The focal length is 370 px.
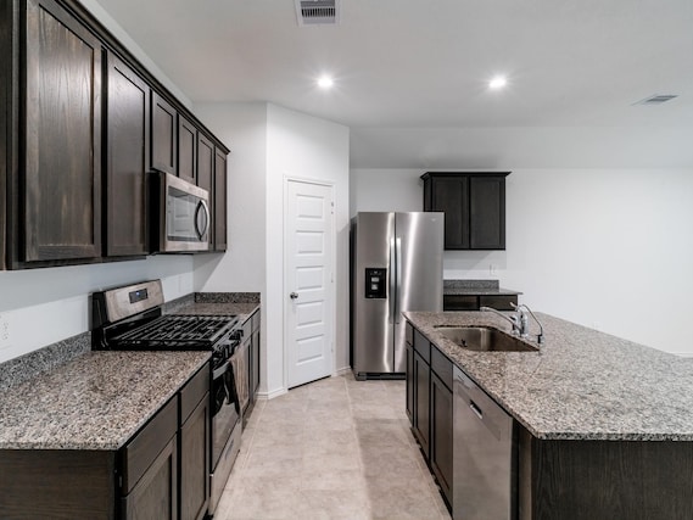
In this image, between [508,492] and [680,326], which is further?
[680,326]

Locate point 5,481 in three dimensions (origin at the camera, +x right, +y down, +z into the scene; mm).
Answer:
(-972, 631, 1023)

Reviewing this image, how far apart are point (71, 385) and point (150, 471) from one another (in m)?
0.51

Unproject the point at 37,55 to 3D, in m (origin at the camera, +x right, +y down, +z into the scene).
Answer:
(-0.98, -0.65, 1.15)

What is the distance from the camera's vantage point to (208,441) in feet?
6.04

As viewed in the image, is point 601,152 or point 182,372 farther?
point 601,152

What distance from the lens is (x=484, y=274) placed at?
526 cm

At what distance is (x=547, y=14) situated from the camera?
222cm

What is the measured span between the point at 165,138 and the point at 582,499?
2467 millimetres

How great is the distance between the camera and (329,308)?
4.02 m

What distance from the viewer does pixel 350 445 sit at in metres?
2.72

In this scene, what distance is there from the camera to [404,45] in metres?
2.54

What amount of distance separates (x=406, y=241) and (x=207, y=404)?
2815mm

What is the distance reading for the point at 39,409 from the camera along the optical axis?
1.18 metres

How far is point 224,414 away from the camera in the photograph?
213cm

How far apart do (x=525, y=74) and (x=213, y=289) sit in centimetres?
322

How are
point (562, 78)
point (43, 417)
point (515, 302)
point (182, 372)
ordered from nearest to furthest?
point (43, 417), point (182, 372), point (562, 78), point (515, 302)

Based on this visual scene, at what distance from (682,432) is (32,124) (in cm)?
212

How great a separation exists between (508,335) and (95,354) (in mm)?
2272

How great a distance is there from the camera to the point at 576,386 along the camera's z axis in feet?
4.72

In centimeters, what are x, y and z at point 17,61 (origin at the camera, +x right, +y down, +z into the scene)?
(-99, -60, 108)

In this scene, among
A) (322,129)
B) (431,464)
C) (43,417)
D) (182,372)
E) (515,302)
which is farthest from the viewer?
(515,302)

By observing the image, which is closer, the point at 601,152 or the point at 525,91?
the point at 525,91
